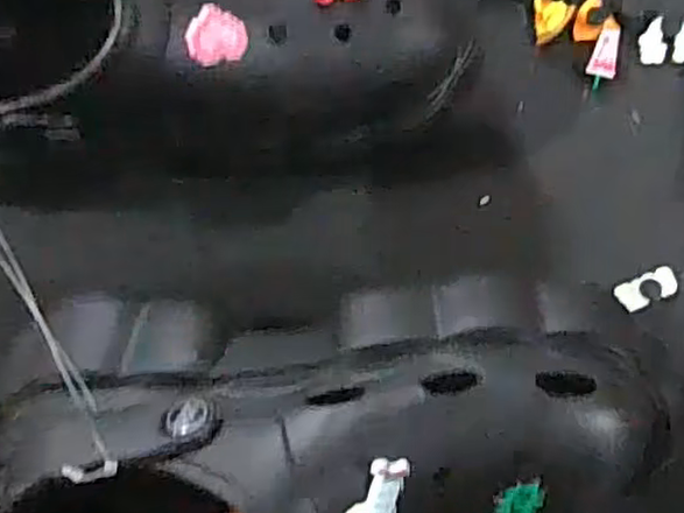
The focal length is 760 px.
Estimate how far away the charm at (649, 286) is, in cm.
39.3
